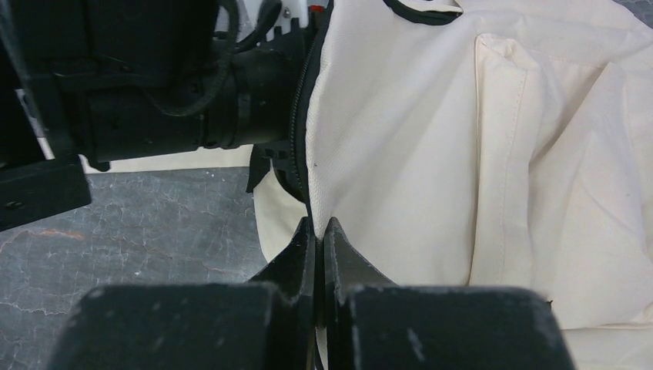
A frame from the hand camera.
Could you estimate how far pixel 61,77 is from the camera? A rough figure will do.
about 11 centimetres

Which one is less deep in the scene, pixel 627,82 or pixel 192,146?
pixel 192,146

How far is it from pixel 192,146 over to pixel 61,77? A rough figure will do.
about 7 centimetres

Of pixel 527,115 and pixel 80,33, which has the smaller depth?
pixel 80,33

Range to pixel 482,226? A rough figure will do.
about 29 centimetres

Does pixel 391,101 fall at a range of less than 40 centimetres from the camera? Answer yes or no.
yes

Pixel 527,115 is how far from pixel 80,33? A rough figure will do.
about 32 centimetres

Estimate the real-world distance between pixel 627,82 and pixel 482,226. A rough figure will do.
about 19 centimetres

